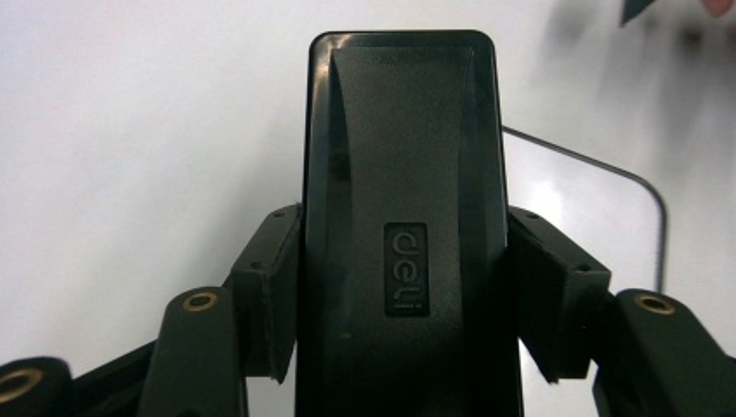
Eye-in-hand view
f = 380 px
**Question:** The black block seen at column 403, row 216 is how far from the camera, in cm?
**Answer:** Approximately 8.1 cm.

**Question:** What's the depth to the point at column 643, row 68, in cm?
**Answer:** 23.0 cm.

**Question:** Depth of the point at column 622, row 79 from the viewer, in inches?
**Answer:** It's about 8.9 in away.

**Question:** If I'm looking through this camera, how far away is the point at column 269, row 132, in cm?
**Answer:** I'd estimate 19.5 cm.

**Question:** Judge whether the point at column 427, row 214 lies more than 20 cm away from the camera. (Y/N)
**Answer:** N

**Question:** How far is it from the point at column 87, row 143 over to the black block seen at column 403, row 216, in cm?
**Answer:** I get 18.4 cm.

